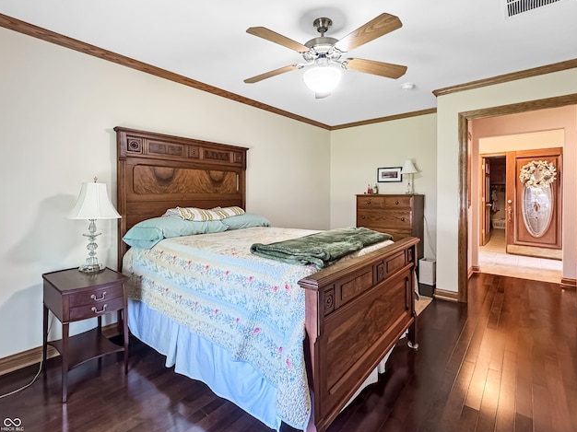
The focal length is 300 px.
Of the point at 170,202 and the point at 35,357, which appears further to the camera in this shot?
the point at 170,202

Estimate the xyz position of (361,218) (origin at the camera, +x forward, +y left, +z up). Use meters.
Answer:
(4.74, -1.15, -0.04)

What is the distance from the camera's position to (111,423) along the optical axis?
5.54ft

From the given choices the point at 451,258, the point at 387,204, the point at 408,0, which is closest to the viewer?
the point at 408,0

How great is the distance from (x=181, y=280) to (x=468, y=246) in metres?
3.73

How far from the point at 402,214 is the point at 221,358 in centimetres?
330

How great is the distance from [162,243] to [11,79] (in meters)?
1.59

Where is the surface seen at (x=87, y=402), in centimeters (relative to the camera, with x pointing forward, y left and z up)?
(187, 124, -115)

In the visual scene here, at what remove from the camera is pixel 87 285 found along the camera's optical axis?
6.70ft

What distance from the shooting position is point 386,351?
2.05 metres

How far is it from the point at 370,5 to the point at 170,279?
2380 mm

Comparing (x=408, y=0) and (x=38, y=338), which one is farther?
(x=38, y=338)

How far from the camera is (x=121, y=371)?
2.20 metres

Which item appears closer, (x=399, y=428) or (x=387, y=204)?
(x=399, y=428)

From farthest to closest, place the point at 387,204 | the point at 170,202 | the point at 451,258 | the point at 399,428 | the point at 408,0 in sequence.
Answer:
the point at 387,204 → the point at 451,258 → the point at 170,202 → the point at 408,0 → the point at 399,428

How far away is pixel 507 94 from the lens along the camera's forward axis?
325 cm

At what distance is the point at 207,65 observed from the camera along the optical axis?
9.68 feet

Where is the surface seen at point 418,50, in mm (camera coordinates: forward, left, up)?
(2644, -1151, 1464)

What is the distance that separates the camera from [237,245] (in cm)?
215

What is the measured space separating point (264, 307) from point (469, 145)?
12.2 ft

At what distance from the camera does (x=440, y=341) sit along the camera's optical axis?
2.62 m

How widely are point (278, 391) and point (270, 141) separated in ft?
11.6

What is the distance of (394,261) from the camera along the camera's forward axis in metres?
2.22
